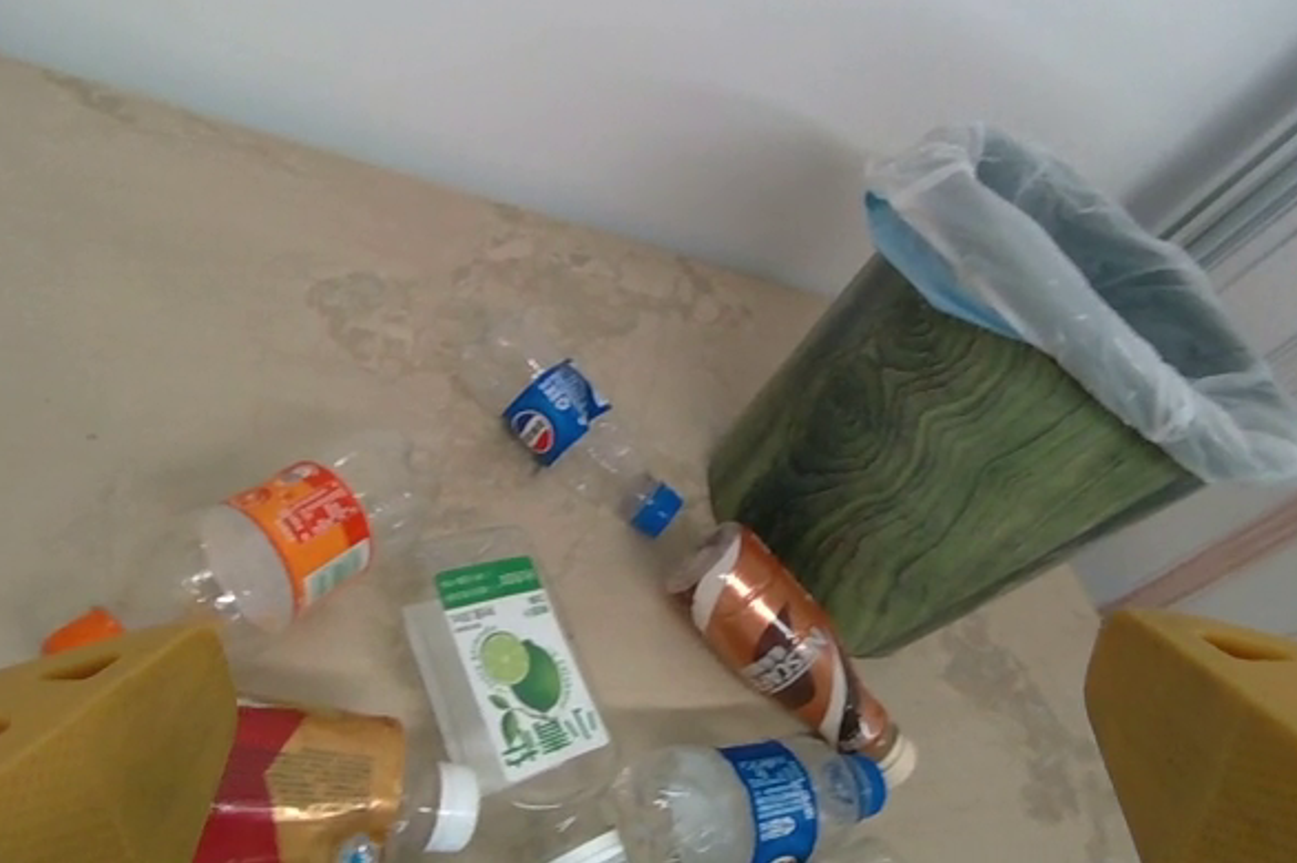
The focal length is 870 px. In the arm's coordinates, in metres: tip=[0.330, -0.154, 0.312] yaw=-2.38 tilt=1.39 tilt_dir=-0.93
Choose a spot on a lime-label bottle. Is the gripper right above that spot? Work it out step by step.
Lime-label bottle: pixel (507, 667)
Spot straight below the gripper: below the image
Gap right in the image ≈ 0.082 m
Gap up in the image ≈ 0.148 m
Image right, in the arm's axes = (cos(yaw), sin(yaw)) = (cos(-2.38), sin(-2.38)) = (-0.724, -0.690)
Image up, in the arm's axes = (-sin(yaw), cos(yaw)) = (0.690, -0.724)
Move = gap right · image right + gap up · image up = 0.082 · (-0.724, -0.690) + 0.148 · (0.690, -0.724) = (0.043, -0.164) m
New position = tip + move = (0.330, -0.154) + (0.043, -0.164) = (0.373, -0.318) m
Distance to move = √(0.043² + (-0.164)²) = 0.170 m
Lined up (within 0.02 m)? 0.170 ≥ 0.02, so no
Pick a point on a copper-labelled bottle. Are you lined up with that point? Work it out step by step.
Copper-labelled bottle: pixel (786, 645)
Spot straight below the gripper: below the image
Gap right in the image ≈ 0.231 m
Gap up in the image ≈ 0.201 m
Image right, in the arm's axes = (cos(yaw), sin(yaw)) = (cos(-2.38), sin(-2.38)) = (-0.724, -0.690)
Image up, in the arm's axes = (-sin(yaw), cos(yaw)) = (0.690, -0.724)
Move = gap right · image right + gap up · image up = 0.231 · (-0.724, -0.690) + 0.201 · (0.690, -0.724) = (-0.029, -0.305) m
New position = tip + move = (0.330, -0.154) + (-0.029, -0.305) = (0.301, -0.459) m
Distance to move = √((-0.029)² + (-0.305)²) = 0.306 m
Lined up (within 0.02 m)? 0.306 ≥ 0.02, so no
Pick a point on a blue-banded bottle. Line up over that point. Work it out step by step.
Blue-banded bottle: pixel (563, 414)
Spot straight below the gripper: below the image
Gap right in the image ≈ 0.090 m
Gap up in the image ≈ 0.301 m
Image right, in the arm's axes = (cos(yaw), sin(yaw)) = (cos(-2.38), sin(-2.38)) = (-0.724, -0.690)
Image up, in the arm's axes = (-sin(yaw), cos(yaw)) = (0.690, -0.724)
Move = gap right · image right + gap up · image up = 0.090 · (-0.724, -0.690) + 0.301 · (0.690, -0.724) = (0.143, -0.280) m
New position = tip + move = (0.330, -0.154) + (0.143, -0.280) = (0.473, -0.434) m
Distance to move = √(0.143² + (-0.280)²) = 0.314 m
Already lined up (within 0.02 m)? 0.314 ≥ 0.02, so no
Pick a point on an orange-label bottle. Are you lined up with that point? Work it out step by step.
Orange-label bottle: pixel (302, 534)
Spot straight below the gripper: below the image
Gap right in the image ≈ -0.019 m
Gap up in the image ≈ 0.164 m
Image right, in the arm's axes = (cos(yaw), sin(yaw)) = (cos(-2.38), sin(-2.38)) = (-0.724, -0.690)
Image up, in the arm's axes = (-sin(yaw), cos(yaw)) = (0.690, -0.724)
Move = gap right · image right + gap up · image up = -0.019 · (-0.724, -0.690) + 0.164 · (0.690, -0.724) = (0.127, -0.106) m
New position = tip + move = (0.330, -0.154) + (0.127, -0.106) = (0.457, -0.260) m
Distance to move = √(0.127² + (-0.106)²) = 0.165 m
Lined up (within 0.02 m)? 0.165 ≥ 0.02, so no
